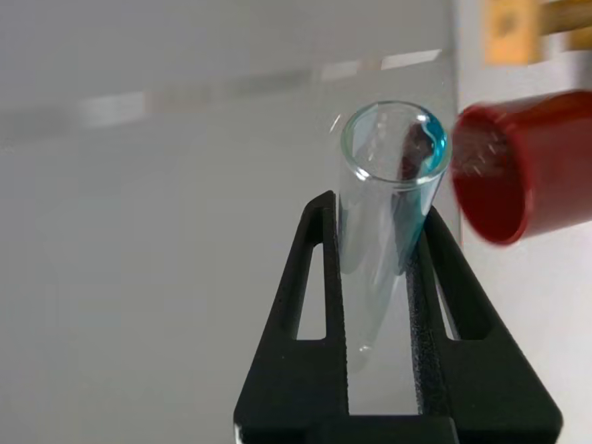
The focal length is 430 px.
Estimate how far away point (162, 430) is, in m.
0.47
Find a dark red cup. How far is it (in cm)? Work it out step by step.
Pixel: (559, 154)
Opposite edges: (548, 94), (567, 225)
Span in pixels = √((567 − 548)² + (225 − 94)²) = 132 px
Physical span ≈ 7.3 cm
Distance = focal length × physical span ÷ span in pixels = 430 × 7.3 ÷ 132 = 23.8 cm
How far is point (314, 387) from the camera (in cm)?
7.3
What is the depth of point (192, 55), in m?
0.35
